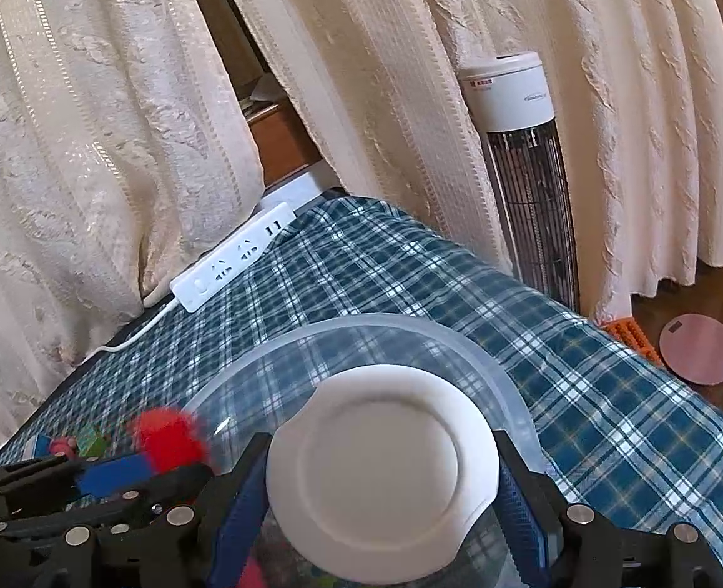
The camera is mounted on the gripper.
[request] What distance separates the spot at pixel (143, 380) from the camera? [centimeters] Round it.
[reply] 37
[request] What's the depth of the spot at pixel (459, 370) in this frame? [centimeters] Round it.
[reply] 18
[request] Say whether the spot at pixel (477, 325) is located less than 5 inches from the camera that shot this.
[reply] no
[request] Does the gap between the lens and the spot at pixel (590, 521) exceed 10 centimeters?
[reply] no
